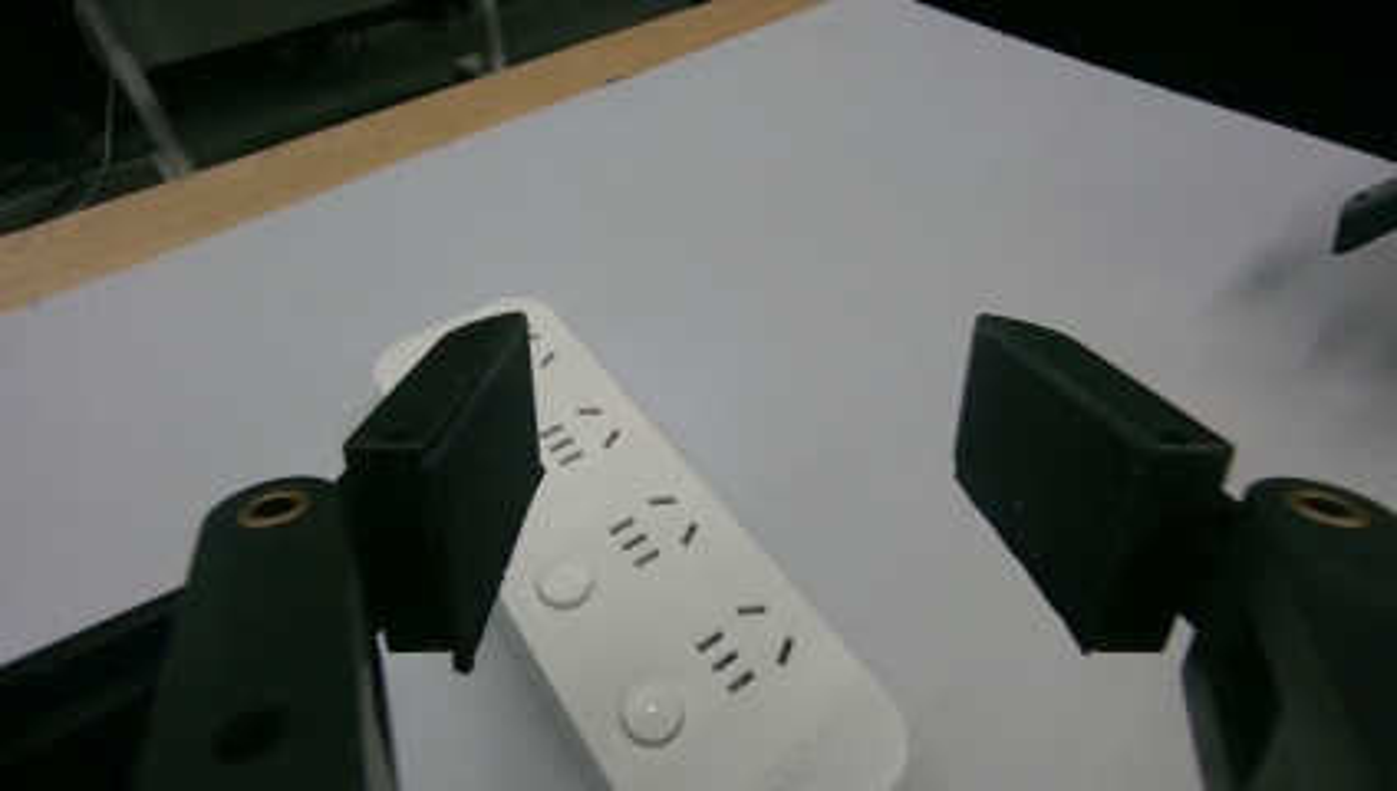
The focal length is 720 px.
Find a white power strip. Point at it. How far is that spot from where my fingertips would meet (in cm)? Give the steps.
Where the fingertips would meet: at (762, 408), depth ≈ 11.2 cm
White power strip: at (716, 697), depth ≈ 17.4 cm
Forward = object depth - fingertip depth = 17.4 - 11.2 = 6.2 cm
Right of the fingertips ≈ -0.6 cm
Down from the fingertips ≈ 7.2 cm
Distance = sqrt(forward^2 + right^2 + down^2) = sqrt(6.2^2 + (-0.6)^2 + 7.2^2) = 9.5 cm
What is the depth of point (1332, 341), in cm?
31.9
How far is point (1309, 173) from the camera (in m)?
0.416
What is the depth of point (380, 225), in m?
0.356
